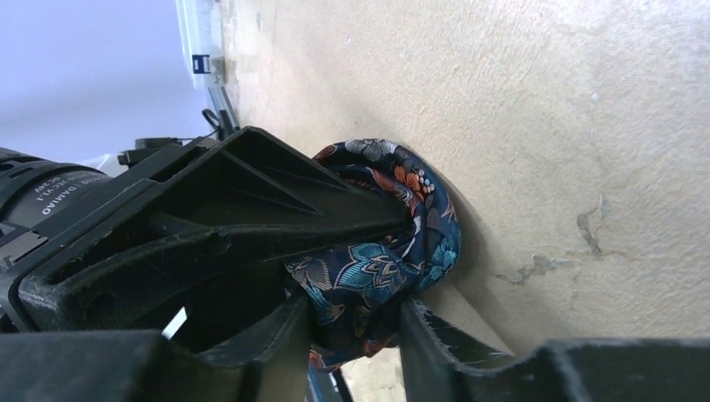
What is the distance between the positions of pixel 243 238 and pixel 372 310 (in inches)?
2.07

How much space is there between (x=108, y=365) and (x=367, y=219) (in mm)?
114

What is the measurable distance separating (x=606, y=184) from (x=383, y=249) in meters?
0.074

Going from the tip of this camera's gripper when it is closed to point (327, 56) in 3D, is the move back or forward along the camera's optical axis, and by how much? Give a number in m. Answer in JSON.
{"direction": "forward", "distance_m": 0.076}

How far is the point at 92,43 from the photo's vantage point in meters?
0.610

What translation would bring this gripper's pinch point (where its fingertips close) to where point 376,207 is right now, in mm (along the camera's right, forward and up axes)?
(8, 4, 35)

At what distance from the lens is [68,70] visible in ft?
2.042

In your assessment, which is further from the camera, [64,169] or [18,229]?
[64,169]

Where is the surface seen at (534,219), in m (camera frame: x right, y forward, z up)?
(0.054, 0.113, -0.004)

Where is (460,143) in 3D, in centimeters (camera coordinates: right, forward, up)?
(3.7, 13.6, 2.3)

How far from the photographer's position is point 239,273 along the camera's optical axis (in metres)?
0.162

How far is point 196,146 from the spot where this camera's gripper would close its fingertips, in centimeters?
9.0

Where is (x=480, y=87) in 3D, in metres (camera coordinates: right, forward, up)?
(0.040, 0.123, 0.040)

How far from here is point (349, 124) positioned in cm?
21.4

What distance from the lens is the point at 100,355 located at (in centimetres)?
3.3

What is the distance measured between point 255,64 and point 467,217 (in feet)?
1.058

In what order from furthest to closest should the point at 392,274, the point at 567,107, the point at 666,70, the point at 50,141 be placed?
the point at 50,141, the point at 392,274, the point at 567,107, the point at 666,70

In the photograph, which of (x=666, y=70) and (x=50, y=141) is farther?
(x=50, y=141)

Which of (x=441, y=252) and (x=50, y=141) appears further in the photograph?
(x=50, y=141)

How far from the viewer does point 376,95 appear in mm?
182

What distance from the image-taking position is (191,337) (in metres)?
0.142

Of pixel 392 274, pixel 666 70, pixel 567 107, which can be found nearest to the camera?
pixel 666 70

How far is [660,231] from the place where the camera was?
0.083 m

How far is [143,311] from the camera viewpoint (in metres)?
0.103

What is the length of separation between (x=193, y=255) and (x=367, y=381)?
196 mm

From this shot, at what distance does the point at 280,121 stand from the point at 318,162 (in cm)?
18.2

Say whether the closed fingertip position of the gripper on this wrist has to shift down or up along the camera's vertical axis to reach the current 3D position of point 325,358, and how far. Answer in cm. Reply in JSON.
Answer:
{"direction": "down", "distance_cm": 2.1}
